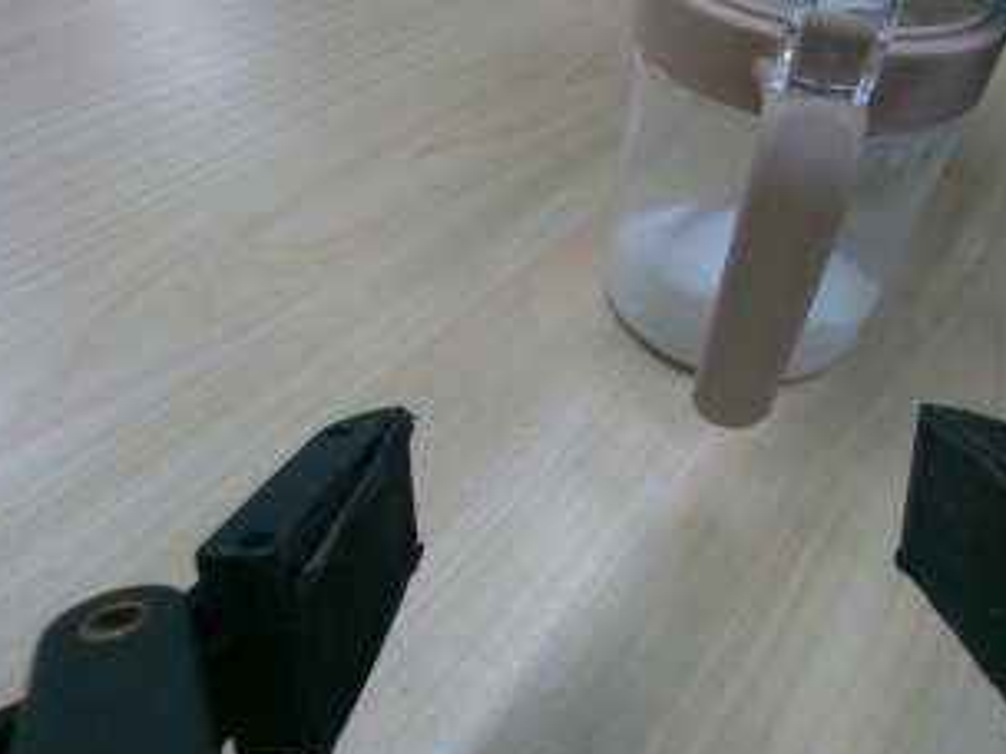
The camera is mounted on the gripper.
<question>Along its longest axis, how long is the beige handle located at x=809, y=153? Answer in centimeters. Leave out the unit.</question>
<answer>6.8</answer>
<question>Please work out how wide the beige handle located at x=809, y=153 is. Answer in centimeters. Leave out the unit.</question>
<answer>1.7</answer>
